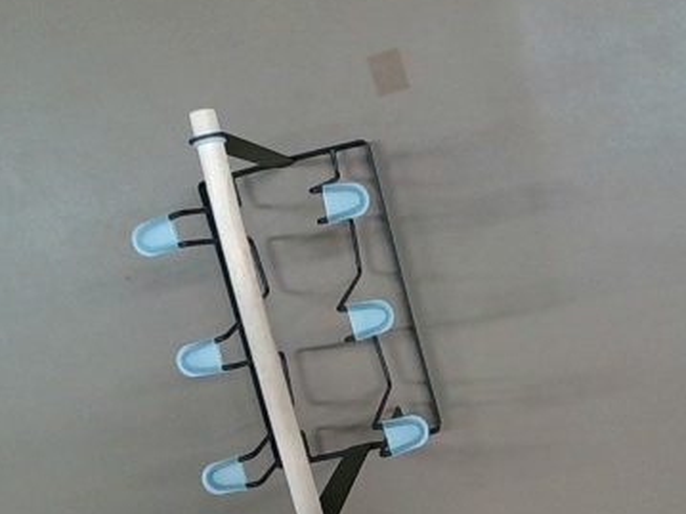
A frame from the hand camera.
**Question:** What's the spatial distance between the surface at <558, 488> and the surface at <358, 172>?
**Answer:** 28.6 centimetres

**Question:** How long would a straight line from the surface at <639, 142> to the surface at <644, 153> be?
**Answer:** 0.9 centimetres

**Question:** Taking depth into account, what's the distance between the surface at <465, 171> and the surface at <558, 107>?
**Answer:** 8.2 centimetres

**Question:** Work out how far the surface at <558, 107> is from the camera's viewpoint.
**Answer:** 53.4 centimetres

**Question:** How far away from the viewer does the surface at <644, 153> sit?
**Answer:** 52.5 centimetres

